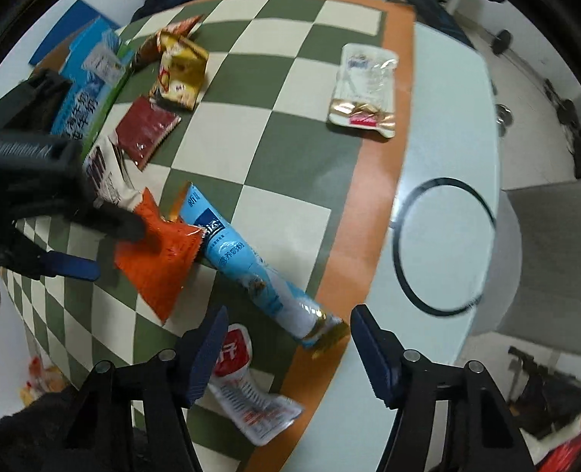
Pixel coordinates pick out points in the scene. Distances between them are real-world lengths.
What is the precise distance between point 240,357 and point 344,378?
9.6 centimetres

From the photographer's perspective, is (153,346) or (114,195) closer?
(114,195)

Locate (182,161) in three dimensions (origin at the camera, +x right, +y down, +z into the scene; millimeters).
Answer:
(-103, -73, 201)

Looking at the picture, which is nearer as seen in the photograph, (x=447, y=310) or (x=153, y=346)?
(x=447, y=310)

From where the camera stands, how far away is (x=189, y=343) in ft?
0.25

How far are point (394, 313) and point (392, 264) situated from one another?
0.04 metres

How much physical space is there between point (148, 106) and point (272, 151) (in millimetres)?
160

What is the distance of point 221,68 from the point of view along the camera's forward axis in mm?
203

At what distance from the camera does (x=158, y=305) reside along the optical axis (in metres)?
0.16

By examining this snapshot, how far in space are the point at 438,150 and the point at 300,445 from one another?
33.8 centimetres

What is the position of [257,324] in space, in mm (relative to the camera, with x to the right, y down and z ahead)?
(-28, 75, 190)

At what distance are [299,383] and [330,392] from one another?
0.03 metres

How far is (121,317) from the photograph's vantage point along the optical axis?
0.20 metres

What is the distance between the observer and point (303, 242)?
0.617 ft

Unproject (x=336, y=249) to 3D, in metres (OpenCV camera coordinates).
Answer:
(0.036, 0.011, 0.185)

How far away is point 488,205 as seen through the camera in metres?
0.18

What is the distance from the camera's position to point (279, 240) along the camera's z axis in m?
0.19

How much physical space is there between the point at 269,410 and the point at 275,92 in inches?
11.74

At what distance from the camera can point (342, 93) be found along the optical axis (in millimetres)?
188

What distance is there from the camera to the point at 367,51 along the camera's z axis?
18.6 centimetres
